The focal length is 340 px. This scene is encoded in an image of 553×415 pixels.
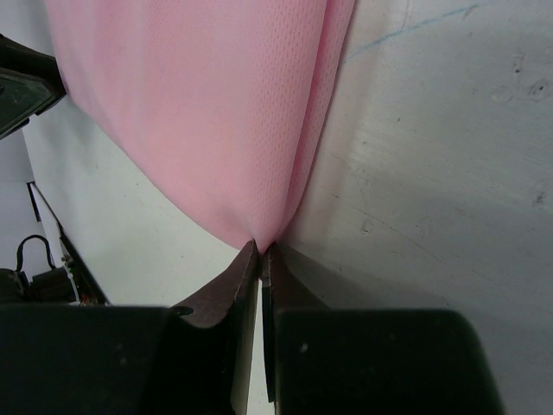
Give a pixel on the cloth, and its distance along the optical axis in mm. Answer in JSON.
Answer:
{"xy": [216, 130], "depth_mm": 141}

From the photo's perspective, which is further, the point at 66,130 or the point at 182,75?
the point at 66,130

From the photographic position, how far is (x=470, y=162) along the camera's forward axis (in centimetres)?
8.3

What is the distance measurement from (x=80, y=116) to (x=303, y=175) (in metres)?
0.294

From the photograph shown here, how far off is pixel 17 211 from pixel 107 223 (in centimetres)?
55.4

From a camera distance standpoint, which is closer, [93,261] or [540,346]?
[540,346]

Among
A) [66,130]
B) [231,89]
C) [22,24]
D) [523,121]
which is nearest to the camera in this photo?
[523,121]

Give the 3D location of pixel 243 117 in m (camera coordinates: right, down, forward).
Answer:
(-0.012, -0.035, 0.126)

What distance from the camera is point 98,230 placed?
390 mm

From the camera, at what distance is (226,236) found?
0.161 metres

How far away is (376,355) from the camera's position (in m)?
0.032

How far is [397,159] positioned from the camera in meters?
0.097

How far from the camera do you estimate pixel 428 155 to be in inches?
3.54

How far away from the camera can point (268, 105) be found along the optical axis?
11.5 cm

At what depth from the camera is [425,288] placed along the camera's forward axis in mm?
101

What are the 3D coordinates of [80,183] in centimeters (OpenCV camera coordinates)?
(-23.1, -3.4, 39.5)

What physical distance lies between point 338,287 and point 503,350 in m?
0.054

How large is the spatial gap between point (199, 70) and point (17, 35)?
46.8 cm
